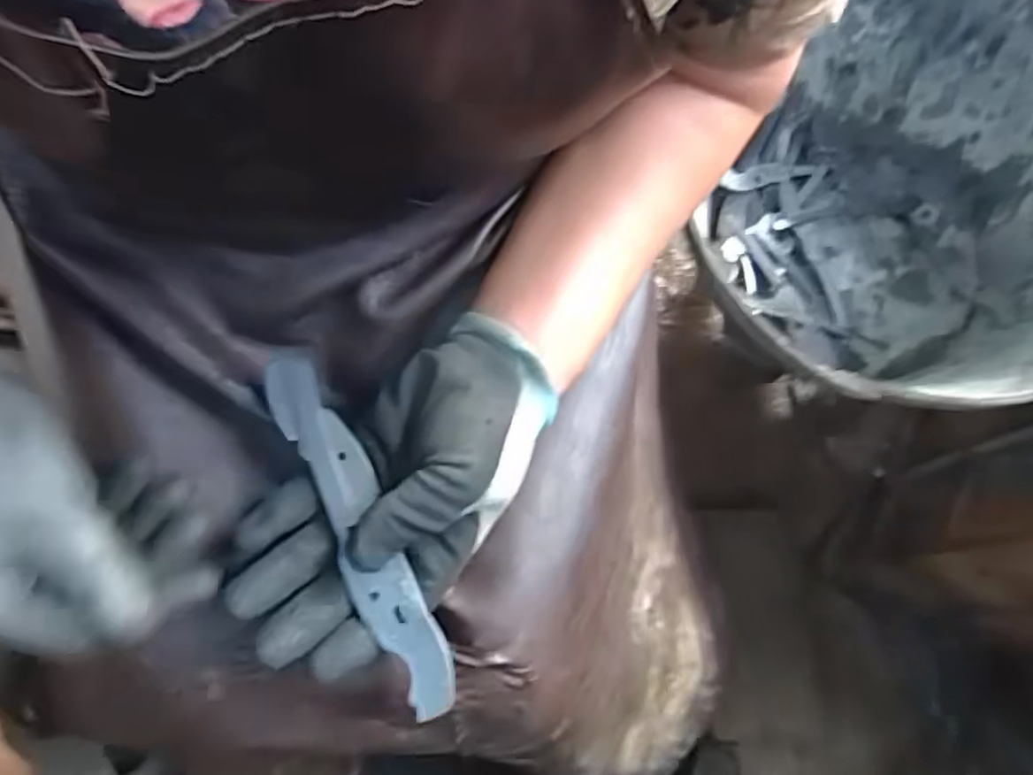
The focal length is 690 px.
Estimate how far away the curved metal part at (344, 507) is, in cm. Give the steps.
Edges: (284, 351), (440, 715)
Real size: about 18.1 cm
Apparent size = sqrt((440 - 284)^2 + (715 - 351)^2) = 396 px
Depth = focal length * real size / apparent size = 690 * 18.1 / 396 = 31.5 cm
